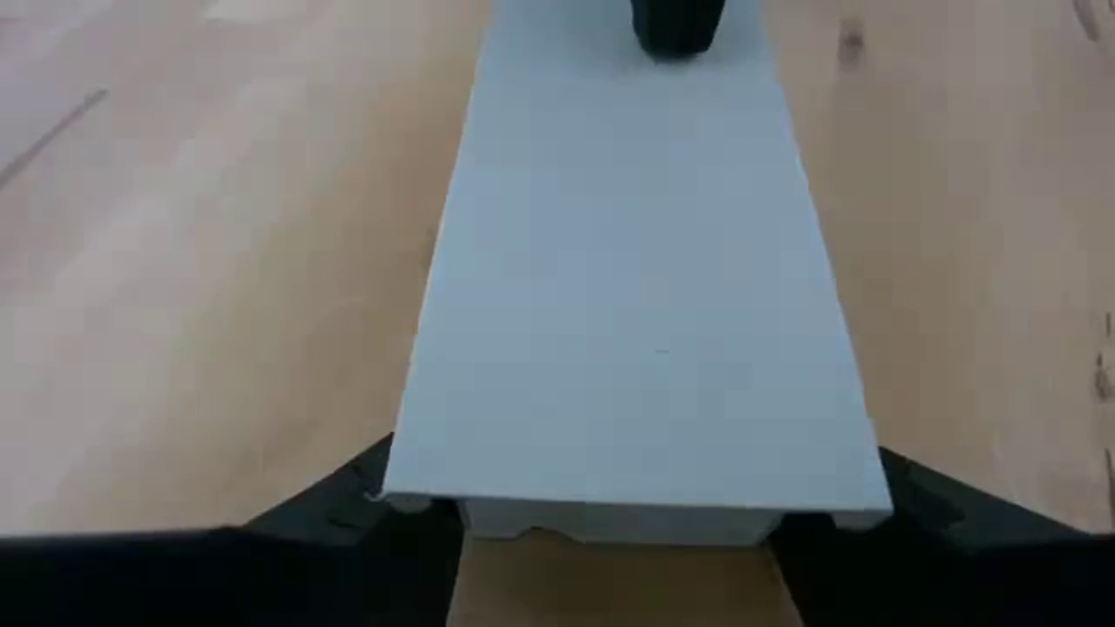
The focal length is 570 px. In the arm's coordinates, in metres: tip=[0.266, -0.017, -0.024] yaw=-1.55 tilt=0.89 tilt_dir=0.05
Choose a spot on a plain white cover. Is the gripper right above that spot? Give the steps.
Plain white cover: at (636, 377)
Going straight down, the gripper lands at: (614, 416)
Offset right in the picture ≈ 0.001 m
Offset up in the picture ≈ -0.010 m (measured parallel to the ground, though from here the point appears above the landing spot)
Picture right, in the arm's axes = (cos(yaw), sin(yaw)) = (cos(-1.55), sin(-1.55)) = (0.021, -1.000)
Picture up, in the arm's axes = (-sin(yaw), cos(yaw)) = (1.000, 0.021)
Move = offset right × picture right + offset up × picture up = 0.001 × (0.021, -1.000) + (-0.010) × (1.000, 0.021) = (-0.010, -0.001) m
Goal = tip + move = (0.266, -0.017) + (-0.010, -0.001) = (0.256, -0.018) m
Length of the move = √((-0.010)² + (-0.001)²) = 0.010 m
Lined up (within 0.02 m)? 0.010 < 0.02, so yes
